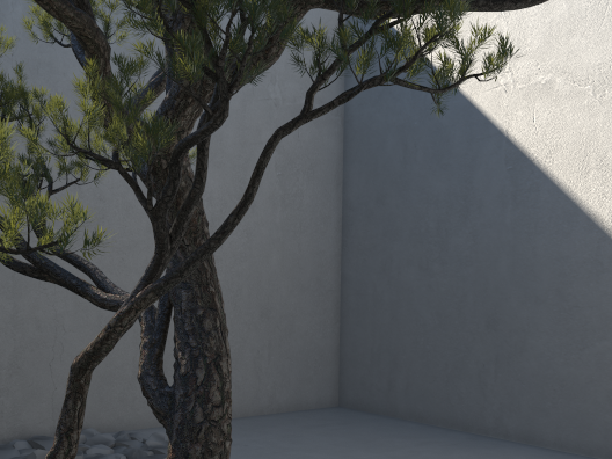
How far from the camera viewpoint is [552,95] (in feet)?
18.2

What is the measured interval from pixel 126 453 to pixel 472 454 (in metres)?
1.76

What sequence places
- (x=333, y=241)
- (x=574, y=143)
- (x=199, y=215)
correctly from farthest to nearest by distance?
1. (x=333, y=241)
2. (x=574, y=143)
3. (x=199, y=215)

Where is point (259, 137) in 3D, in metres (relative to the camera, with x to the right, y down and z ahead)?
(-0.29, -0.56, 6.29)

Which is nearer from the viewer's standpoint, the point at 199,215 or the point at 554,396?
the point at 199,215

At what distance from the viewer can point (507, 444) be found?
18.3 ft

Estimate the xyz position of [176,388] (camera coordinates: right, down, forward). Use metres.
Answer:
(-0.31, 0.38, 2.43)

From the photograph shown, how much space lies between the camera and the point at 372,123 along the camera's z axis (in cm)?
654

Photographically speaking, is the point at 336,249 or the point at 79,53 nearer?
the point at 79,53

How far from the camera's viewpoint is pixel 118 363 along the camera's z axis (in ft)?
18.5

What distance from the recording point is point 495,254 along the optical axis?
5.79 m

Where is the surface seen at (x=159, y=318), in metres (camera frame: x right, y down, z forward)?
(-0.37, 0.22, 2.54)

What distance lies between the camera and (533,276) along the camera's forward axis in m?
5.59

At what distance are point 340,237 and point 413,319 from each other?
82cm

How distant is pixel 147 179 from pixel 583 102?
12.8ft

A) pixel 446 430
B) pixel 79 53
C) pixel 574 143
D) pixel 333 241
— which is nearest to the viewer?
pixel 79 53

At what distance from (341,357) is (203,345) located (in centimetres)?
433

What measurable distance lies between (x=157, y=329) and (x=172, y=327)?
3385 mm

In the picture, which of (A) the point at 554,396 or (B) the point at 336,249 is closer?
(A) the point at 554,396

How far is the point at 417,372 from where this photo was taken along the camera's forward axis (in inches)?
244

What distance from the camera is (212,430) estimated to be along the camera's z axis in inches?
93.5

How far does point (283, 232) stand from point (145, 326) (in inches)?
153

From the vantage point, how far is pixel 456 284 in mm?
5995
